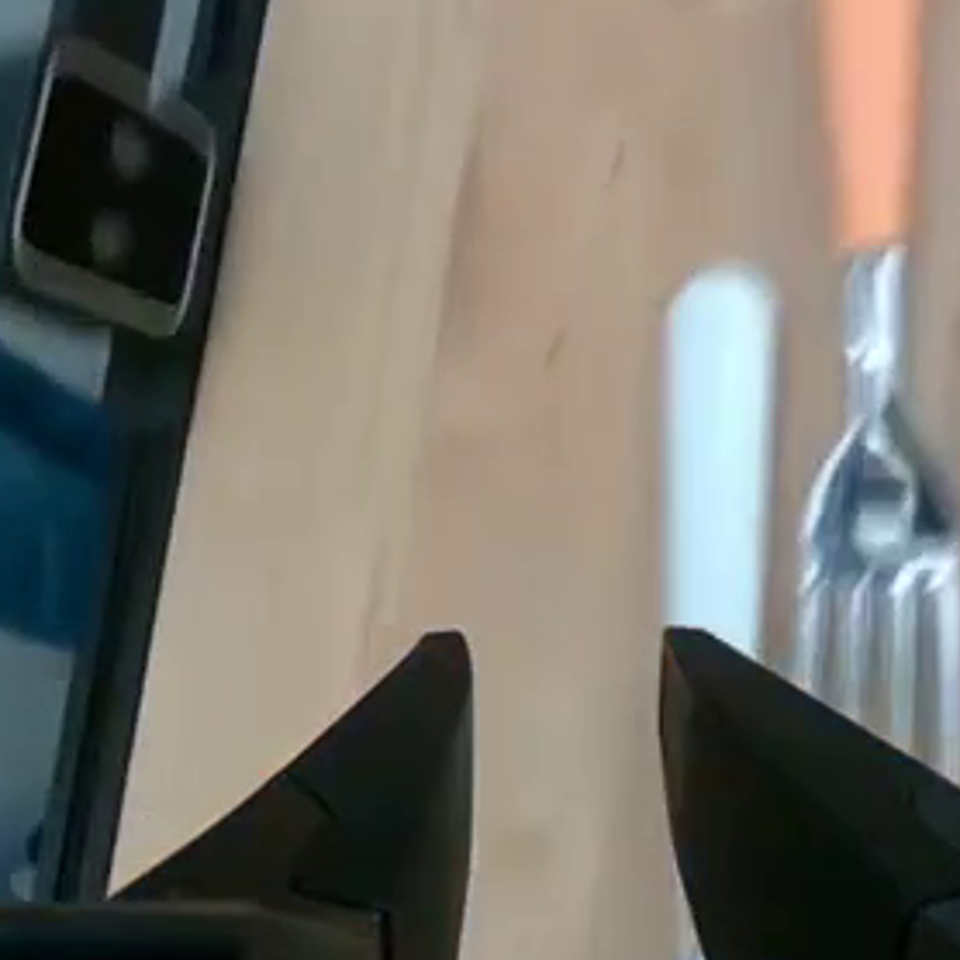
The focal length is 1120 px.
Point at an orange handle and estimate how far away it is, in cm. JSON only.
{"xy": [875, 139], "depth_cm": 17.5}
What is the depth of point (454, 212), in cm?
20.9
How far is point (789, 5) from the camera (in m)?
0.19
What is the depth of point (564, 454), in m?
0.19
